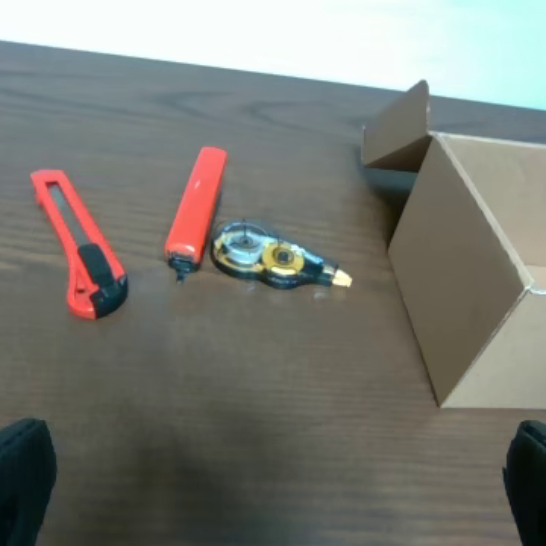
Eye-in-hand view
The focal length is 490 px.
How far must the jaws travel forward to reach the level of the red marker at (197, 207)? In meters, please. 0.233 m
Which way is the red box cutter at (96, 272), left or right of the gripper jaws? Left
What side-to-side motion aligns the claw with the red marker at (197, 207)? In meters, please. Left by 0.051 m
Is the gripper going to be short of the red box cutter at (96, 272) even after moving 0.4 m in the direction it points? No
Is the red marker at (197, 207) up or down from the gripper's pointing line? Down
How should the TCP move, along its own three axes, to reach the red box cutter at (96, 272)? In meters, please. Left by 0.107 m, down by 0.055 m, forward by 0.192 m
